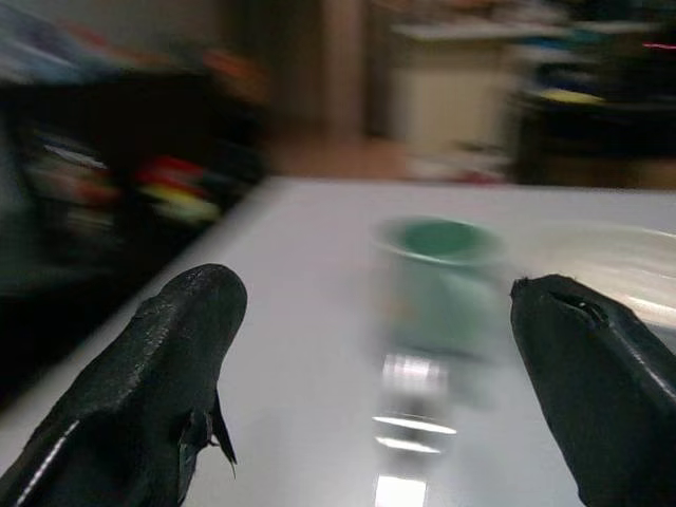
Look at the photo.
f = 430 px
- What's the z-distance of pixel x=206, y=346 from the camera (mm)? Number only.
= 78
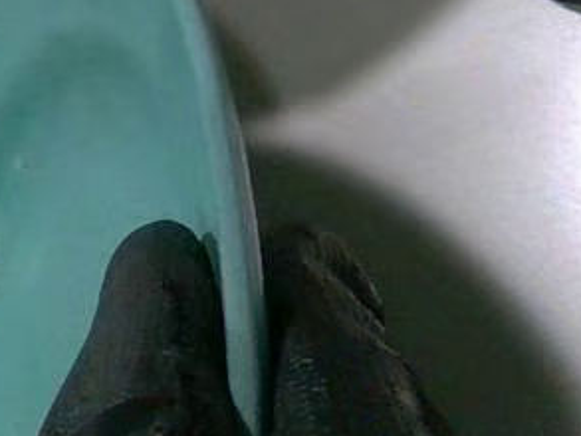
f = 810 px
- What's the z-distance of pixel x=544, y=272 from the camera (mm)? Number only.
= 140
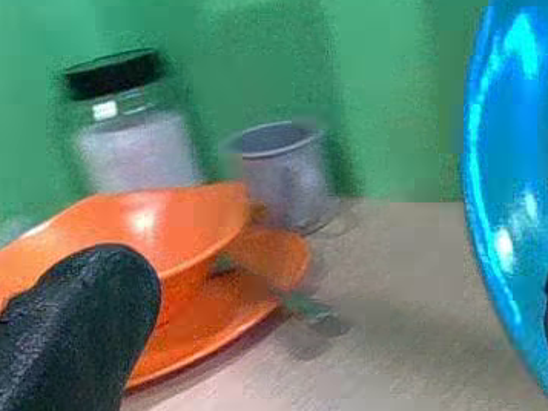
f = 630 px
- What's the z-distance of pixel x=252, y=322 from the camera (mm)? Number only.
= 390
